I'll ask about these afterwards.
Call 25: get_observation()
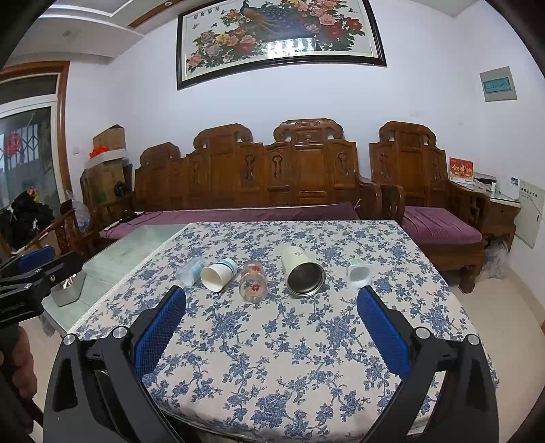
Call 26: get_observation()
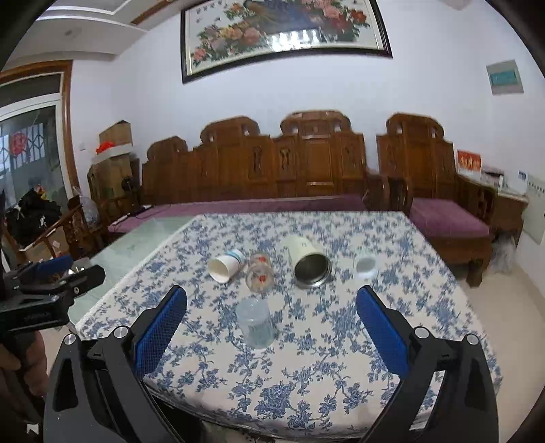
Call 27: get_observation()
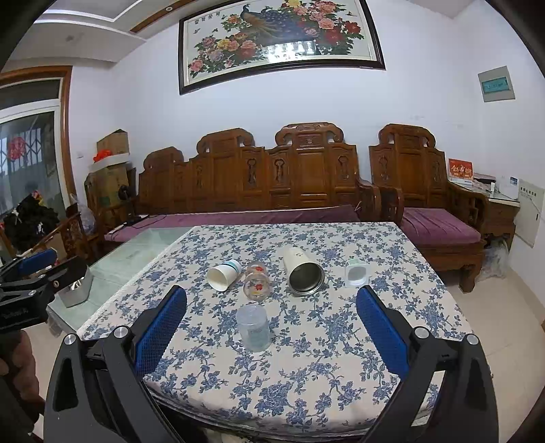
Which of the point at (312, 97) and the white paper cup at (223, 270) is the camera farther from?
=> The point at (312, 97)
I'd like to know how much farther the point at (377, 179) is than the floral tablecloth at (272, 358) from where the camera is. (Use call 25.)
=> 108.0 cm
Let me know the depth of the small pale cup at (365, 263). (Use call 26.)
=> 46.3 cm
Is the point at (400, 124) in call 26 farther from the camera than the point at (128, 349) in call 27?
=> Yes
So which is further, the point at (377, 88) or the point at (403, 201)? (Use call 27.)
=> The point at (377, 88)
